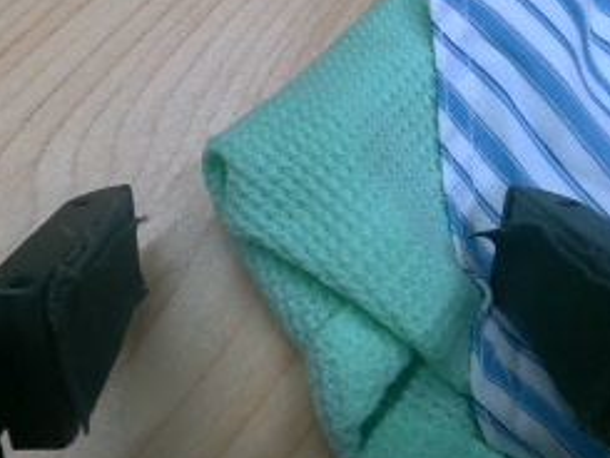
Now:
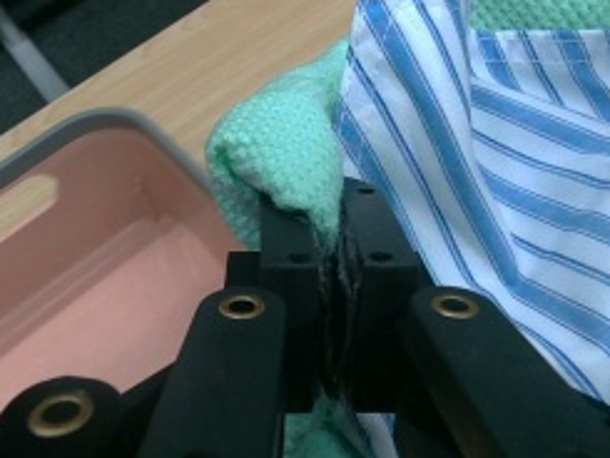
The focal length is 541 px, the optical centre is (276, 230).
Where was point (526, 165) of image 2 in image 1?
moved
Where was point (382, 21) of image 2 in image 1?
moved
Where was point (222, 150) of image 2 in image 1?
moved
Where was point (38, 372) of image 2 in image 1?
out of view
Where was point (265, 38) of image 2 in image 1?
out of view
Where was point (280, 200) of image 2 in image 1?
moved
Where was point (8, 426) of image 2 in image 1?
on the gripper
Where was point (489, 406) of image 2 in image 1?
on the gripper
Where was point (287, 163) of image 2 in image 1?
moved
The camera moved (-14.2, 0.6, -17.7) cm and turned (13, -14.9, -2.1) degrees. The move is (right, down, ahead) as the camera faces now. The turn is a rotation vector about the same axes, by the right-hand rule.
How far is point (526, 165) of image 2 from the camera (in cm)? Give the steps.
In image 1: it moved, so can't triangulate
Estimated depth: about 11.1 cm
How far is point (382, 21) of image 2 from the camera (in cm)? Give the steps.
In image 1: it moved, so can't triangulate
Estimated depth: about 9.4 cm
